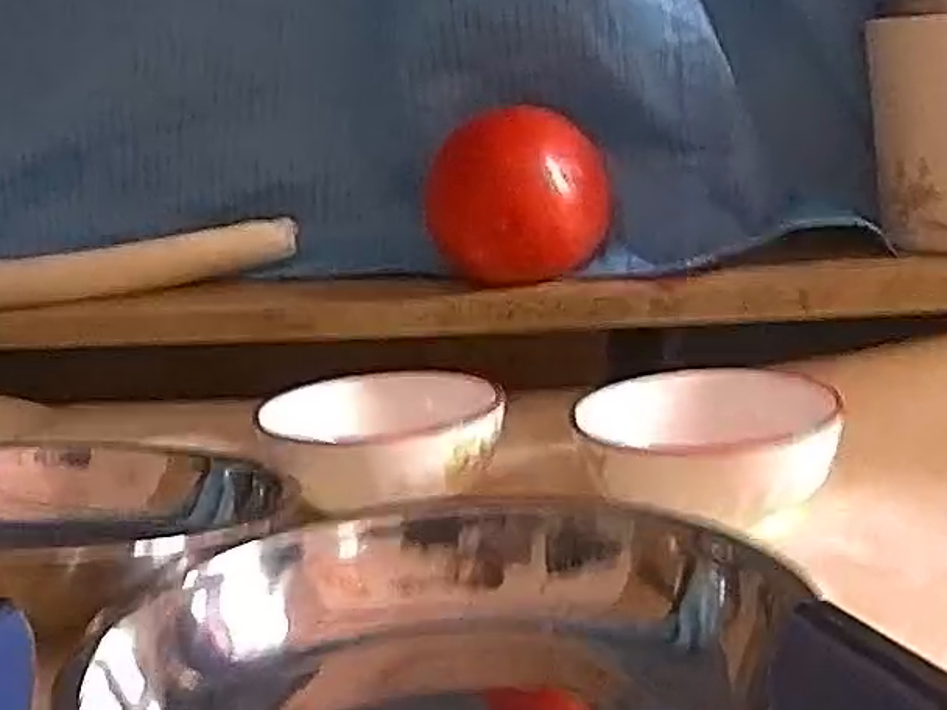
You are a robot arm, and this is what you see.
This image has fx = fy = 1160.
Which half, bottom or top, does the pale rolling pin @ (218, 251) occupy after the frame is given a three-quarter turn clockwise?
Bottom.
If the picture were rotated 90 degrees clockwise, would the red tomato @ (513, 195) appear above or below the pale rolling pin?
Below.
